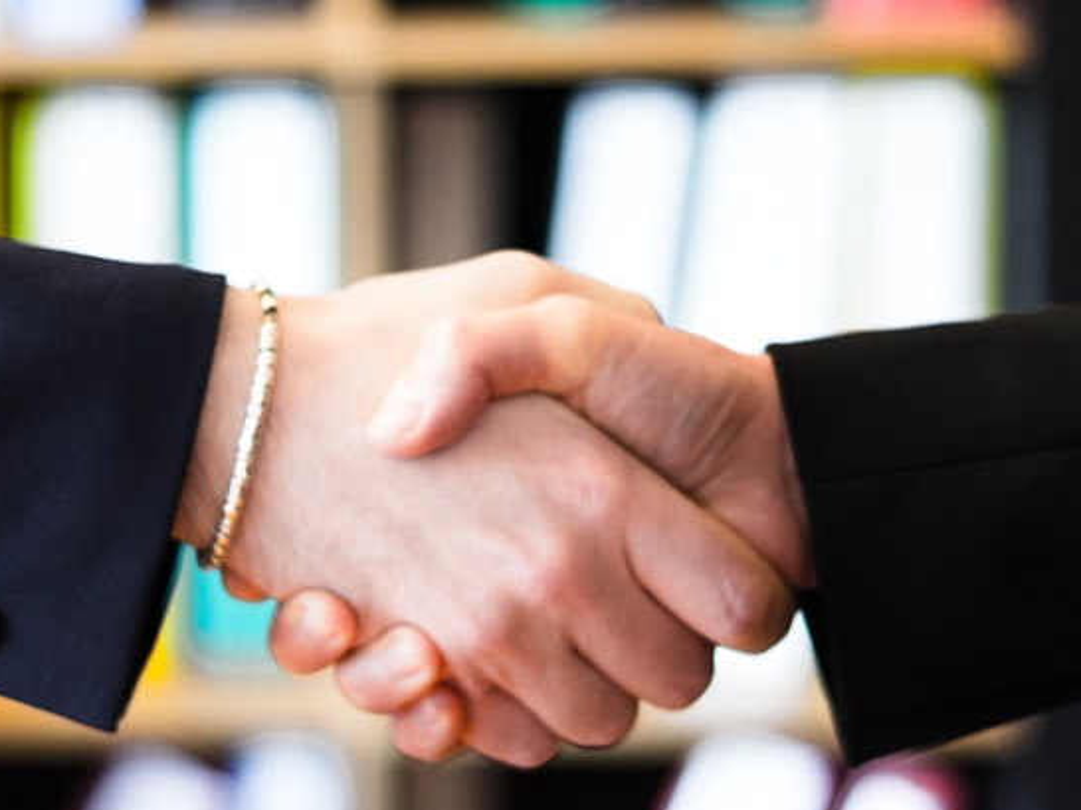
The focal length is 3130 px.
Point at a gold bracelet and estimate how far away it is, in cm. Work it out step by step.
Pixel: (248, 428)
Edges: (220, 567), (274, 294)
Span in pixels = √((274 - 220)² + (567 - 294)²) = 278 px
True span ≈ 6.3 cm
Distance = focal length × true span / span in pixels = 3130 × 6.3 / 278 = 70.9 cm
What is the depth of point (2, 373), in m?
0.67
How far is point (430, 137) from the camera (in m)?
1.05
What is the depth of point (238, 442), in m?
0.71
